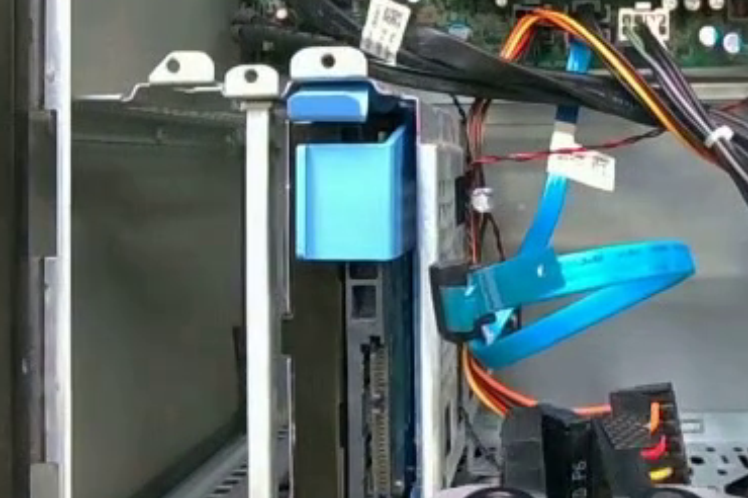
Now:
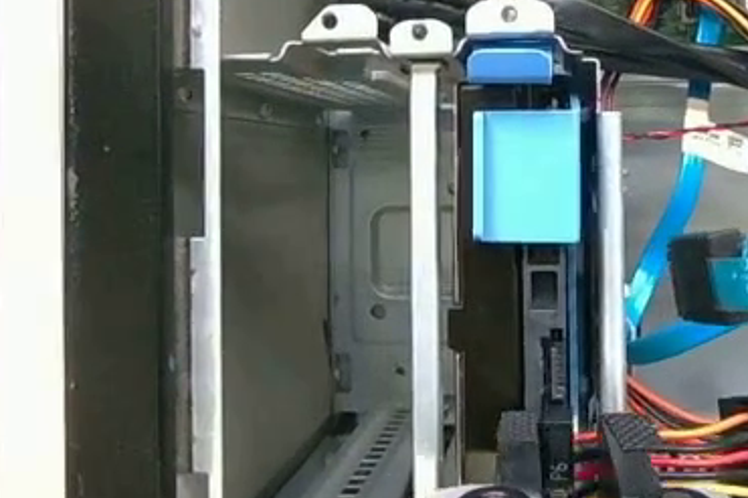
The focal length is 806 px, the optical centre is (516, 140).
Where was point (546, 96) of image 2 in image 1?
[377, 129]
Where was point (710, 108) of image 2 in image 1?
[578, 130]
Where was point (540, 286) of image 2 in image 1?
[361, 298]
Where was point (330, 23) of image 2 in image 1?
[173, 67]
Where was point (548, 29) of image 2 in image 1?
[362, 74]
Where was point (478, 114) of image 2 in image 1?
[301, 147]
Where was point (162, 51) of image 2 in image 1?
[16, 95]
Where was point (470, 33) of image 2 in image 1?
[294, 77]
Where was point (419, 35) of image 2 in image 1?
[250, 78]
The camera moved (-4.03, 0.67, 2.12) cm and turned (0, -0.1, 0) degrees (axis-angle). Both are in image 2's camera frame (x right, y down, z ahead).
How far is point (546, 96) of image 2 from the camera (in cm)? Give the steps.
Match in image 1: (377, 129)
Lens distortion: small
Corrected for the turn = (377, 129) rotated by (0, 0.1, 0) degrees = (378, 129)
Shift in x = 378 − 546 = -168 px
Pixels from centre = 378 − 516 = -138 px
Depth = (focal length × move right − pixels from centre × move ahead) / shift = (806 × (-4.03) − (-138) × 2.12) / (-168) = (-3248.18 − (-292.56)) / (-168) = -2955.62 / (-168) = 17.6 cm
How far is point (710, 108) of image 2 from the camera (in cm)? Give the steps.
Match in image 1: (578, 130)
Lens distortion: small
Corrected for the turn = (578, 130) rotated by (0, 0.1, 0) degrees = (579, 130)
Shift in x = 579 − 710 = -131 px
Pixels from centre = 579 − 516 = 63 px
Depth = (focal length × move right − pixels from centre × move ahead) / shift = (806 × (-4.03) − 63 × 2.12) / (-131) = (-3248.18 − 133.56) / (-131) = -3381.74 / (-131) = 25.8 cm
